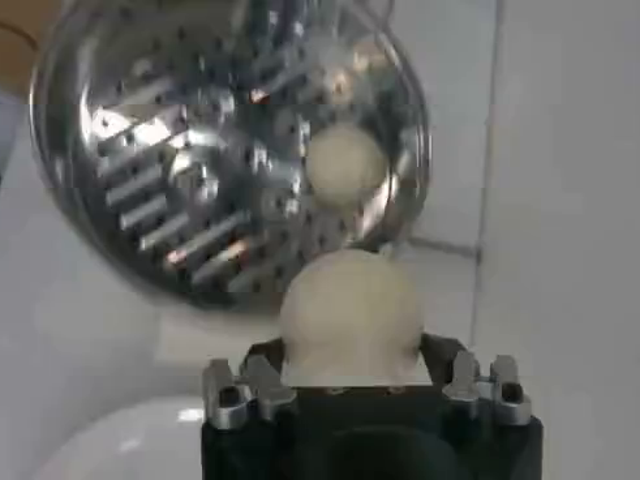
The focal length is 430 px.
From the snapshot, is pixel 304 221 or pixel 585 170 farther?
pixel 585 170

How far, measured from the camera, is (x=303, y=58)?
41.4 centimetres

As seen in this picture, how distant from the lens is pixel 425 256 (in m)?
0.58

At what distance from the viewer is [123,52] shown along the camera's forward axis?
37.3cm

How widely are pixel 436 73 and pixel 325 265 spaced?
1.794 feet

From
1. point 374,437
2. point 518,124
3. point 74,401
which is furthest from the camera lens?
point 518,124

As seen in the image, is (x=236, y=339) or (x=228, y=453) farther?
(x=236, y=339)

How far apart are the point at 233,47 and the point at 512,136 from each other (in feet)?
1.31

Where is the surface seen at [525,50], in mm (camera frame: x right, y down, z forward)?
(300, -276, 606)

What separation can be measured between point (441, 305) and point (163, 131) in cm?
40.5

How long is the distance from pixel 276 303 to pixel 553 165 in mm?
371

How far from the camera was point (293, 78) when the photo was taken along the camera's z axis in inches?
16.14

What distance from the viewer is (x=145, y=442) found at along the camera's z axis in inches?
17.34

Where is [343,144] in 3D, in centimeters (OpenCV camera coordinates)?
(2.1, -8.4, 37.5)

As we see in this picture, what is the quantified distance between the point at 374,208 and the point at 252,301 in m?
0.14

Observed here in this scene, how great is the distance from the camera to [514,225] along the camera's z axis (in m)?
0.55

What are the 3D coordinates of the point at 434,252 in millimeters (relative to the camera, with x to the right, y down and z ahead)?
(160, 17, 587)

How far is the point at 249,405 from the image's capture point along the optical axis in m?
0.13

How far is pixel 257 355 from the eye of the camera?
0.554 feet

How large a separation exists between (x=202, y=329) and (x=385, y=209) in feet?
0.60

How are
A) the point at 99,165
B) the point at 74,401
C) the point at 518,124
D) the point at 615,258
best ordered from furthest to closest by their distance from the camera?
the point at 518,124
the point at 74,401
the point at 615,258
the point at 99,165

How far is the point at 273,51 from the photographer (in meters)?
0.41

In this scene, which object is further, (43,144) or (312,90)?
(312,90)
